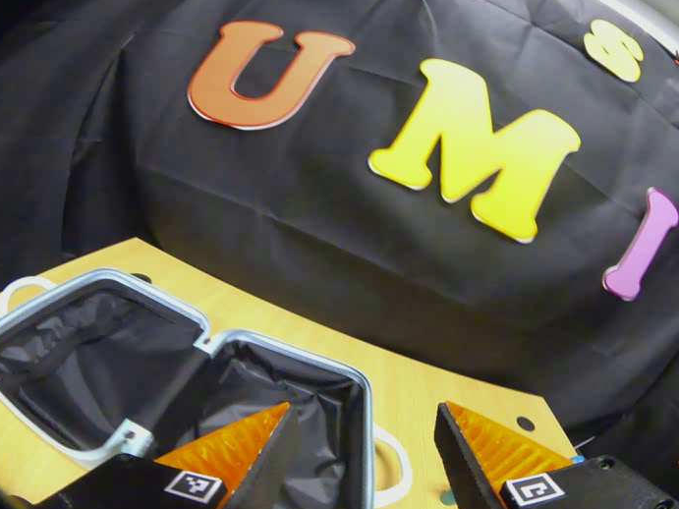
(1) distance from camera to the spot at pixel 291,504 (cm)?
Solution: ~21.9 cm
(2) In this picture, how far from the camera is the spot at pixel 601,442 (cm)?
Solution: ~47.6 cm
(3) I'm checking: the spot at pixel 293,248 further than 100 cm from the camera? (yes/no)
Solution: no
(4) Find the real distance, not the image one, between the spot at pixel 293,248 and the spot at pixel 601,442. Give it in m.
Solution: ~0.992 m
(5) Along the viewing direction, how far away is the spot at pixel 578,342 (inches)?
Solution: ~20.8 in
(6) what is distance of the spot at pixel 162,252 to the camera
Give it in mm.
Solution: ~612 mm
